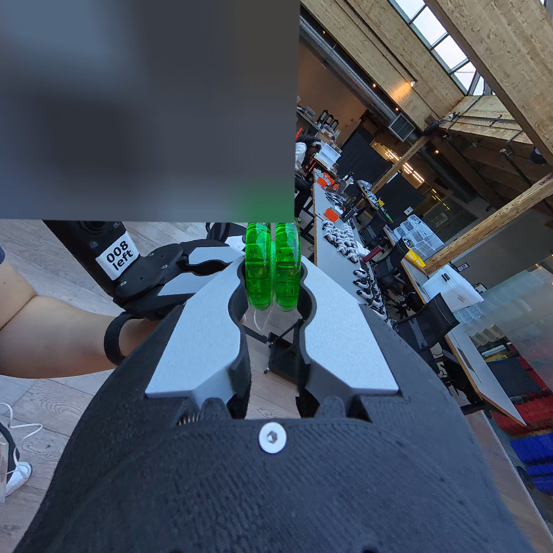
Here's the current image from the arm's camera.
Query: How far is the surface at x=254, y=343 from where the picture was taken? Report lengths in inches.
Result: About 74.1 in from the camera.
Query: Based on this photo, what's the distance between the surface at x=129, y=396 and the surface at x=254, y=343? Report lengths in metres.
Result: Roughly 1.895 m in a straight line.
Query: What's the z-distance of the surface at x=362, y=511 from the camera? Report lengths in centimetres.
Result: It's 4.1 cm away.
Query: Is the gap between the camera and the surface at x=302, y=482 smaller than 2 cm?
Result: no
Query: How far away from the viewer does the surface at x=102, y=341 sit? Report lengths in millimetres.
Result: Its depth is about 261 mm.
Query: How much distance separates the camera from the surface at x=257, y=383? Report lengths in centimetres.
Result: 167.1 cm from the camera.
